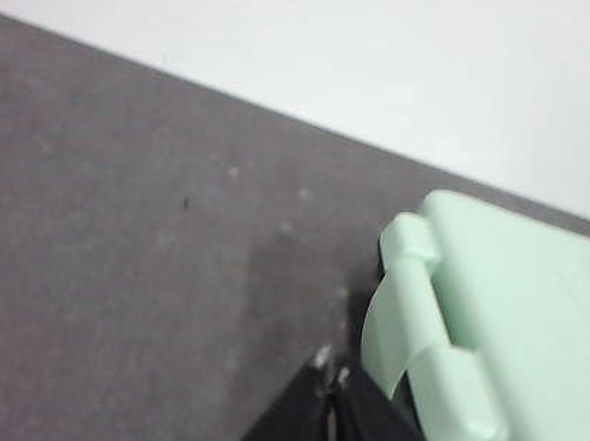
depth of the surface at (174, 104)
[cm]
62.6 centimeters
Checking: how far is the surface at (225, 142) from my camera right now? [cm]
58.9 centimeters
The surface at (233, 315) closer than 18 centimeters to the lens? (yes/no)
No
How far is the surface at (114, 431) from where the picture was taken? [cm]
27.8 centimeters
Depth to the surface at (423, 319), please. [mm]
297 millimeters
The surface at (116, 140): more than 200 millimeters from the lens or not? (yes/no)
Yes
